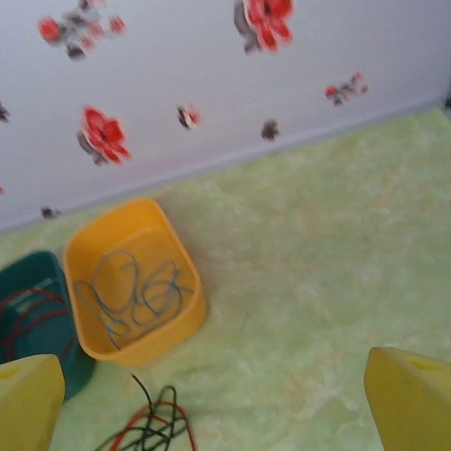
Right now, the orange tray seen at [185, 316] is 33.1 centimeters from the gripper tips.
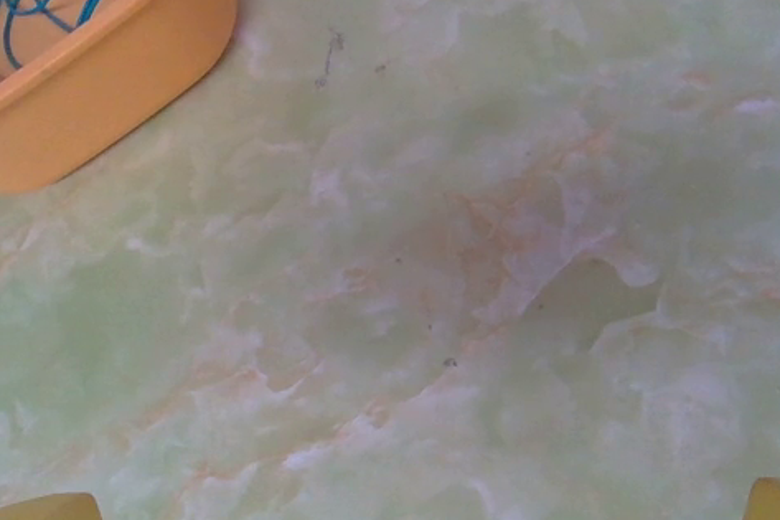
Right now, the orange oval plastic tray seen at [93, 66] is 19.7 centimeters from the gripper tips.
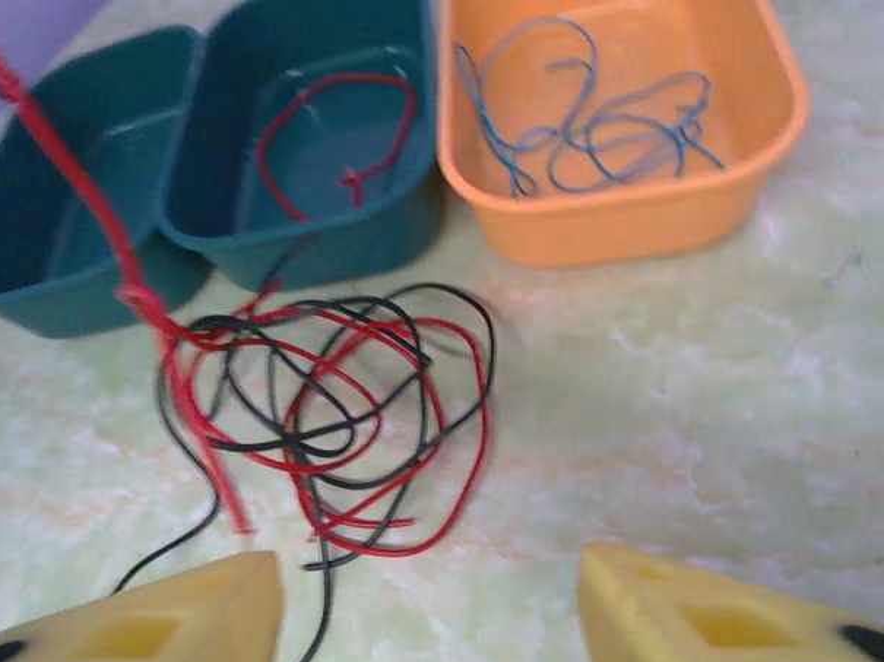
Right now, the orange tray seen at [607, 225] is 21.1 centimeters from the gripper tips.
